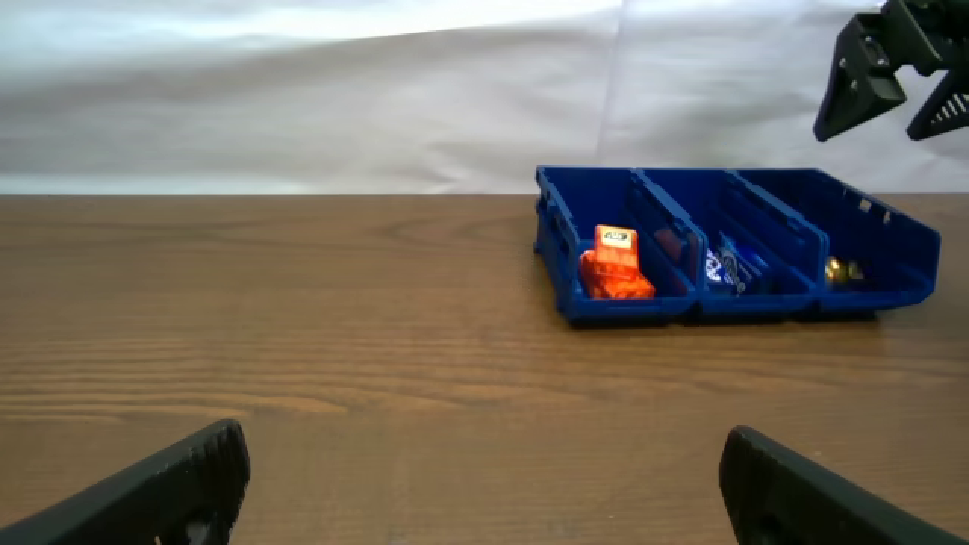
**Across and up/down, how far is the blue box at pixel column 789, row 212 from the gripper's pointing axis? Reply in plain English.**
In the end effector's frame, pointing the fingers straight at the blue box at pixel column 789, row 212 calls for a shift of 0.241m to the right and 0.061m down.

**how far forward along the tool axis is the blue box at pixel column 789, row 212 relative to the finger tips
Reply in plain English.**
The fingertips would come level with the blue box at pixel column 789, row 212 after a forward move of 0.329m.

